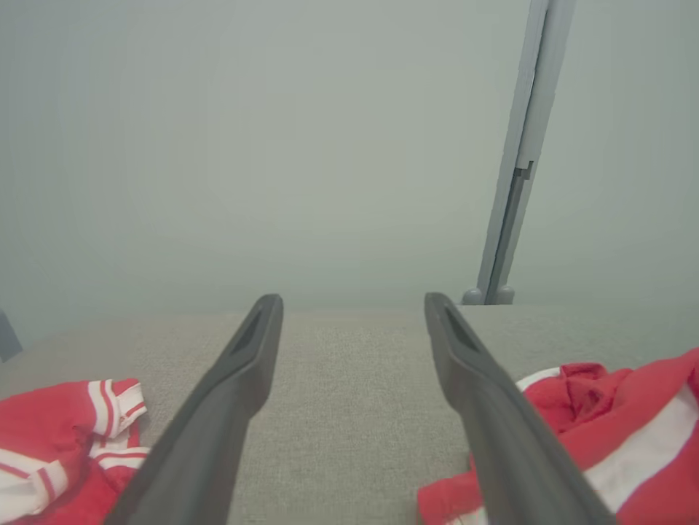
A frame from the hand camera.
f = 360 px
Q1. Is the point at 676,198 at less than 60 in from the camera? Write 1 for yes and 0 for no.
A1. 1

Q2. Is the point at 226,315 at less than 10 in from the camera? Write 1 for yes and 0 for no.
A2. 0

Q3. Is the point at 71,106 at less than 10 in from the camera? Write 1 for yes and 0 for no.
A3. 0

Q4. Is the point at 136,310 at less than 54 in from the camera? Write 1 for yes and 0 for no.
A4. 1

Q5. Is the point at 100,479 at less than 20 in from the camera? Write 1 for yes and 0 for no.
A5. 1

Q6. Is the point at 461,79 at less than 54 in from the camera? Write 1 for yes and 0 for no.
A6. 1

